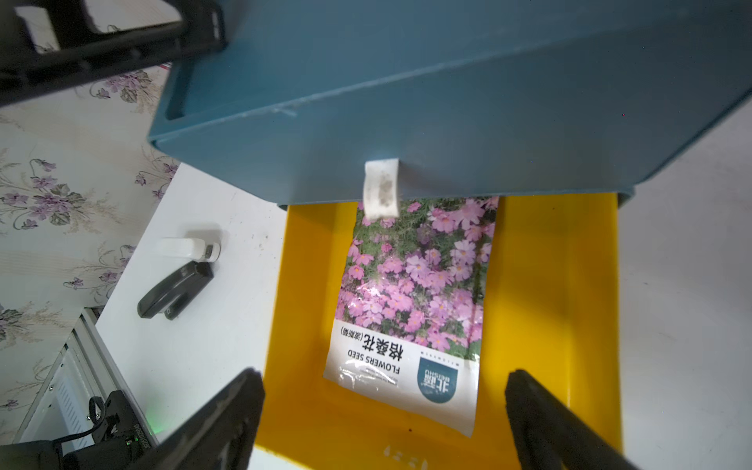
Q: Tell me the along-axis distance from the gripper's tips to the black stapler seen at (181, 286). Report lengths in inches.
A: About 9.4 inches, forward only.
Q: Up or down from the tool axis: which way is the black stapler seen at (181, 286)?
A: Move the gripper down.
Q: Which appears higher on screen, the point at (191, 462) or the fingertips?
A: The fingertips are higher in the camera image.
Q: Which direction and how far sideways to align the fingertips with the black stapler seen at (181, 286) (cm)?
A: 28.1 centimetres left.
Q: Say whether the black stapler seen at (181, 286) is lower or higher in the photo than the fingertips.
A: The black stapler seen at (181, 286) is higher in the photo.
